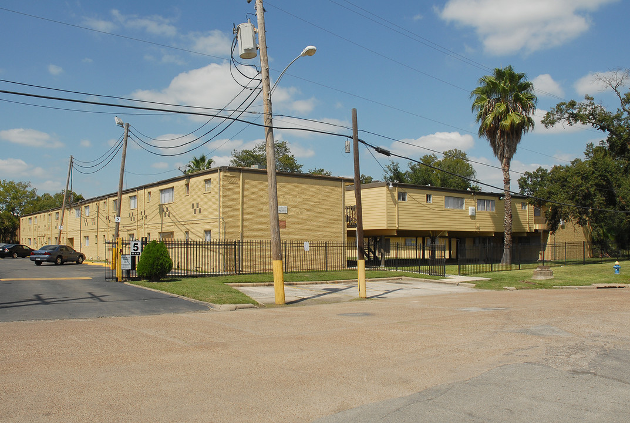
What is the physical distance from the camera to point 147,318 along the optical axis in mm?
12109

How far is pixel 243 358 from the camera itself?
7777 mm

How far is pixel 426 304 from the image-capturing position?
1628 centimetres

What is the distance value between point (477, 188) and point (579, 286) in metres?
57.3

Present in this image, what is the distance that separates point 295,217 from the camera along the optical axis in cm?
2906

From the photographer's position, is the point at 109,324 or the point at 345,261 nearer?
the point at 109,324

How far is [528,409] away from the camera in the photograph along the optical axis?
540cm

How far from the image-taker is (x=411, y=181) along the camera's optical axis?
72.8 meters

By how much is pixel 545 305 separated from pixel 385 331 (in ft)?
23.8

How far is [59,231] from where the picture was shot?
44906 mm

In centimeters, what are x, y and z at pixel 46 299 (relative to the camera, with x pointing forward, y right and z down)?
(1532, -830, 271)

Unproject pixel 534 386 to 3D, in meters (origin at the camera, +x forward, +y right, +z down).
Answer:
(6.29, 2.78, 2.22)

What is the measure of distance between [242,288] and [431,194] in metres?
20.4

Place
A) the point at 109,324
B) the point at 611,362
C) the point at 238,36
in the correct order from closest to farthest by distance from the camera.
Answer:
the point at 611,362 → the point at 109,324 → the point at 238,36

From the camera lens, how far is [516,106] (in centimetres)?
3538

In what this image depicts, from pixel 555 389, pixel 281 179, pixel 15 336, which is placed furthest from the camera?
pixel 281 179

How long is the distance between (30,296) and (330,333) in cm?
1100

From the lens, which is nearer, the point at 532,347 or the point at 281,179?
the point at 532,347

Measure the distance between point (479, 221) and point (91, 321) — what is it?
1353 inches

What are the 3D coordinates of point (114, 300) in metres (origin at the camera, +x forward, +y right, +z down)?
(15.31, -6.19, 2.75)

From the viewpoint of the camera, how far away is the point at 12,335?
31.1 feet

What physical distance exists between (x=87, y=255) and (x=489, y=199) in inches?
1460

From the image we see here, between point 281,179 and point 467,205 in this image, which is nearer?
point 281,179
